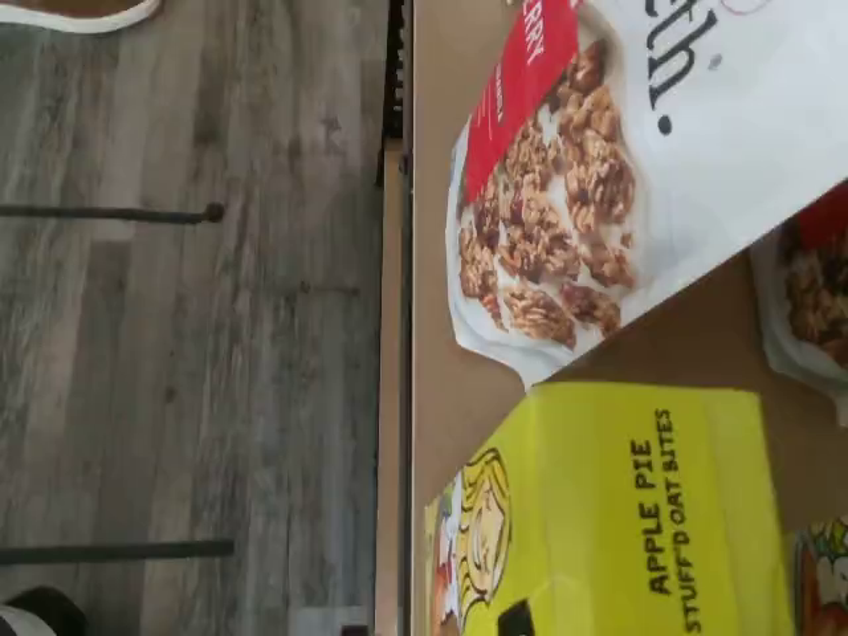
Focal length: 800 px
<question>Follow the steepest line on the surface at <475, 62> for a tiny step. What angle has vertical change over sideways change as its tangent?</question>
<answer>approximately 0°</answer>
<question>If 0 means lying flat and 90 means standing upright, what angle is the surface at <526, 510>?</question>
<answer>approximately 83°</answer>
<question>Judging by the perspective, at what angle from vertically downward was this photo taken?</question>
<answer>approximately 24°</answer>
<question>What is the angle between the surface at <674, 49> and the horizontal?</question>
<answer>approximately 62°</answer>
